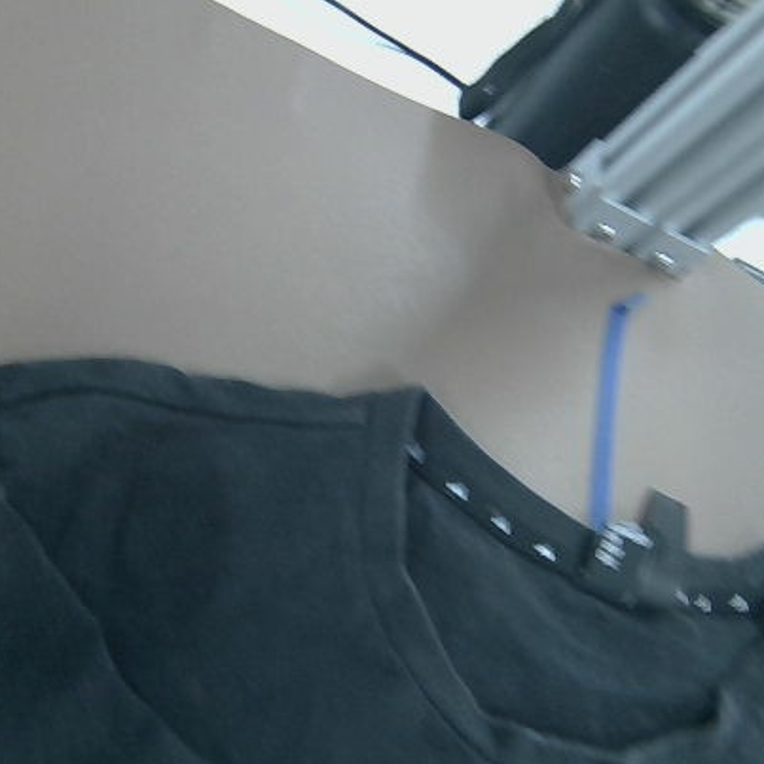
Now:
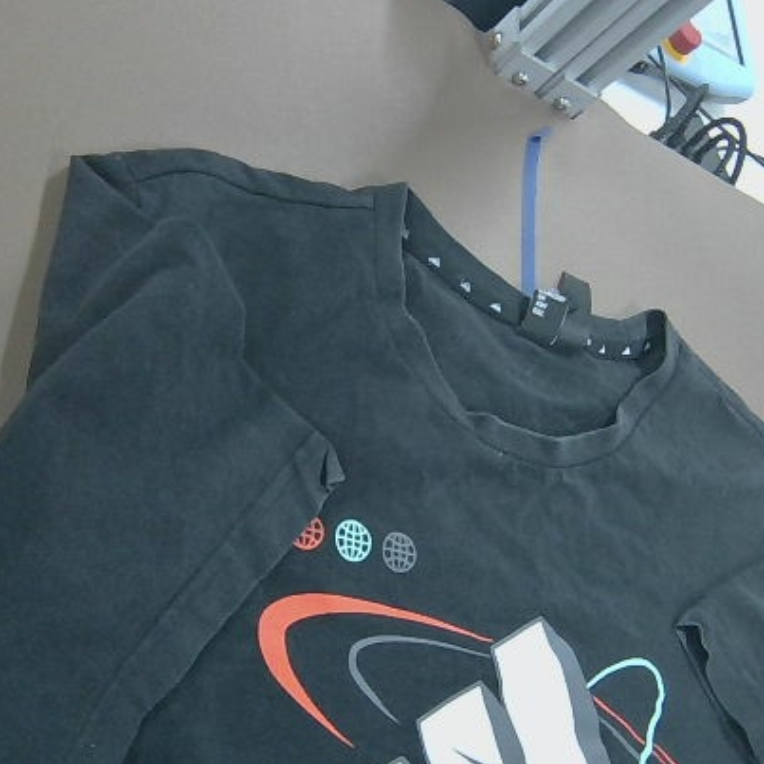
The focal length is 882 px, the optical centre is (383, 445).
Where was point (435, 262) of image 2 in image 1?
[457, 491]
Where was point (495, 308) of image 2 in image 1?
[544, 552]
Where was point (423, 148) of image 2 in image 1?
[456, 329]
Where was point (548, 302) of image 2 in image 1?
[622, 545]
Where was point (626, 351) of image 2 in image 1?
[738, 602]
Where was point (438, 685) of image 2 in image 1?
out of view
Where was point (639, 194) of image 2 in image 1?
out of view
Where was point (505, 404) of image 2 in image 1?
[547, 703]
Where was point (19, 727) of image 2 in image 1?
out of view
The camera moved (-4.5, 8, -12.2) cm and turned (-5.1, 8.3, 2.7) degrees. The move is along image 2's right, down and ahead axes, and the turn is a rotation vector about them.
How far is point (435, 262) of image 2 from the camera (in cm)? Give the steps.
Match in image 1: (457, 491)
Lens distortion: small
With the camera's turn undone = (457, 491) rotated by (5.1, -8.3, -2.7) degrees = (329, 412)
Shift in y = 412 - 262 = 150 px
Pixels from centre = 412 - 445 = -33 px
Depth = (focal length * move down - pixels from centre * move ahead) / shift = (882 * 8 - (-33) * (-12.2)) / 150 = (7056 - 402.6) / 150 = 6653.4 / 150 = 44.4 cm
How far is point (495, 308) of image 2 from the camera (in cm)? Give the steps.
Match in image 1: (544, 552)
Lens distortion: small
With the camera's turn undone = (544, 552) rotated by (5.1, -8.3, -2.7) degrees = (417, 467)
Shift in y = 467 - 308 = 159 px
Pixels from centre = 467 - 445 = 22 px
Depth = (focal length * move down - pixels from centre * move ahead) / shift = (882 * 8 - 22 * (-12.2)) / 159 = (7056 - (-268.4)) / 159 = 7324.4 / 159 = 46.1 cm
